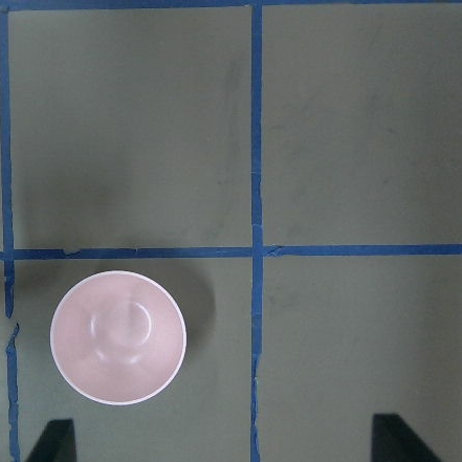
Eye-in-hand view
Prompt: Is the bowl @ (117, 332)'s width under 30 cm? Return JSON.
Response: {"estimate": true}

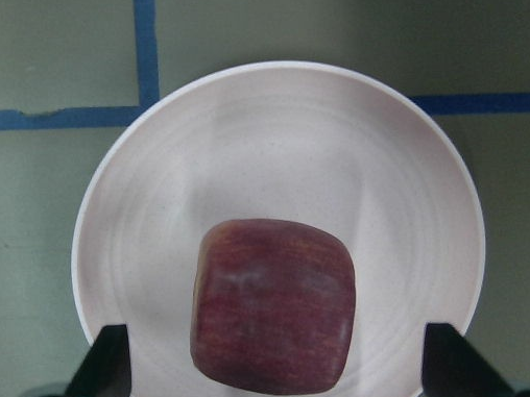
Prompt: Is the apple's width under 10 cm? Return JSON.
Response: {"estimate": true}

